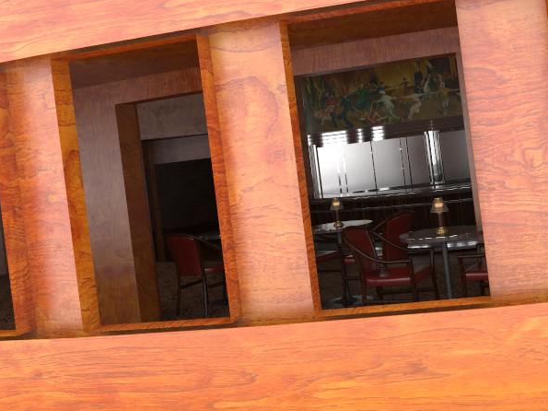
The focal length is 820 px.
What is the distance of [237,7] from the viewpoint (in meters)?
3.87

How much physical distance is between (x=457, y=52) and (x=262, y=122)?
2677 mm

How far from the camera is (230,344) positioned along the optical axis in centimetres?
403

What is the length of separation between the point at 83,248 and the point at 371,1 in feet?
6.53

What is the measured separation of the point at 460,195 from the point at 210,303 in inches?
223

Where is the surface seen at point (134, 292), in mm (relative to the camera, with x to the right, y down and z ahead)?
(-1232, 769, 7421)

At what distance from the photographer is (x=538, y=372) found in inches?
144

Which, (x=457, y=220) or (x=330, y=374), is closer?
(x=330, y=374)

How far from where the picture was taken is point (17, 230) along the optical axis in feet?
15.1

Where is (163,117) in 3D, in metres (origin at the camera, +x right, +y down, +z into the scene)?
(-2.01, -1.61, 15.01)

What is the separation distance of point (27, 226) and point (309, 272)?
1.70 metres

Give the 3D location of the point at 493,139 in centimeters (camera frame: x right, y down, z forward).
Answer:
(105, -31, 383)

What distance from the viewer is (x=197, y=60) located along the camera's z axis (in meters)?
6.48

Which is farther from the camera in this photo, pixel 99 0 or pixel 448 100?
pixel 448 100

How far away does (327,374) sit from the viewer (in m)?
3.91

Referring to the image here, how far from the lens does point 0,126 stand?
4547 mm

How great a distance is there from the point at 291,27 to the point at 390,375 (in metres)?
2.54

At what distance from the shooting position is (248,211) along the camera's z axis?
4.18 m

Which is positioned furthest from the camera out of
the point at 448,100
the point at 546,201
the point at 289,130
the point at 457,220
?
the point at 448,100

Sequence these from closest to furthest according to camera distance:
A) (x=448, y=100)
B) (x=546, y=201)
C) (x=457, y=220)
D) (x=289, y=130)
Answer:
(x=546, y=201), (x=289, y=130), (x=457, y=220), (x=448, y=100)

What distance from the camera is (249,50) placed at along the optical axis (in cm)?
410

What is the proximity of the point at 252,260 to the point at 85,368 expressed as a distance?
1.03 meters

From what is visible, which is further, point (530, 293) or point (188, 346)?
point (188, 346)
